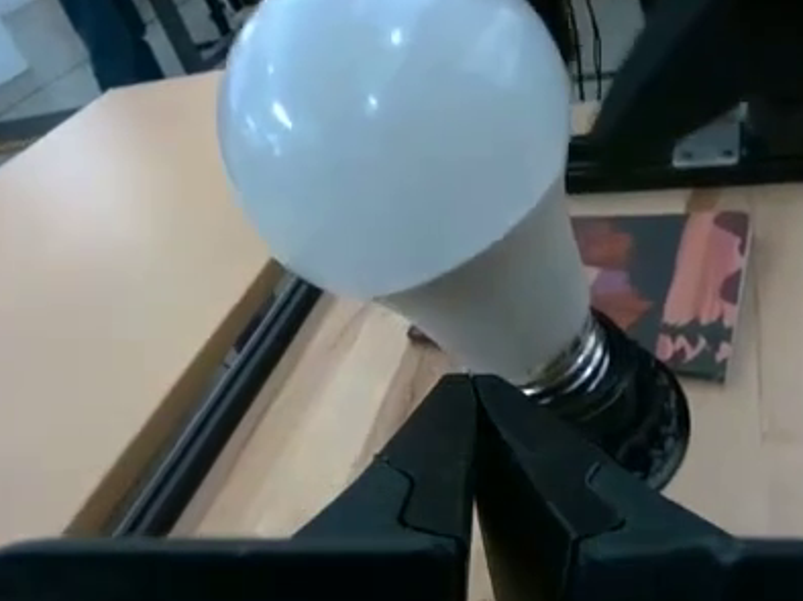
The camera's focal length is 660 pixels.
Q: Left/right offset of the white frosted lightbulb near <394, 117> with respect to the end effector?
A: 1.2 centimeters to the left.
